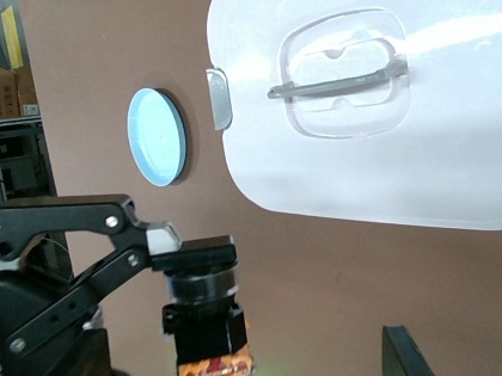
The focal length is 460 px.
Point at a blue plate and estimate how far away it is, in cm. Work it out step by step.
Pixel: (155, 124)
Endpoints: (157, 91), (157, 185)
Size in pixels = 185 - 91 = 94 px
True size ≈ 18.2 cm
Depth = focal length · true size / size in pixels = 460 · 18.2 / 94 = 89.1 cm
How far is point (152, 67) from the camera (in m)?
0.849
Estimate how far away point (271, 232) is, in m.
0.699
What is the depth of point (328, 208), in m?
0.409
